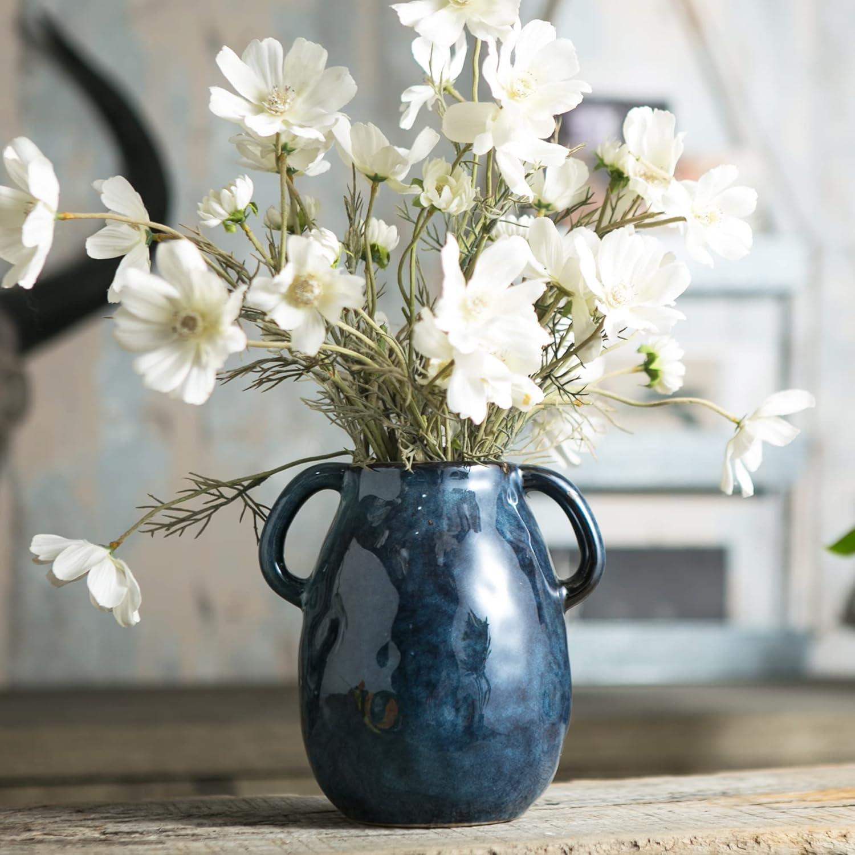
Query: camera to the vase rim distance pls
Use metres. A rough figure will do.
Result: 0.84 metres
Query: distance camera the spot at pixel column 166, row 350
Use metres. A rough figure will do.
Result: 0.74 metres
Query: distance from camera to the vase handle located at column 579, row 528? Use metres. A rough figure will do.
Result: 0.88 metres
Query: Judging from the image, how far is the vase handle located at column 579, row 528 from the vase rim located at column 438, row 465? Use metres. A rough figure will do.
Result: 0.10 metres
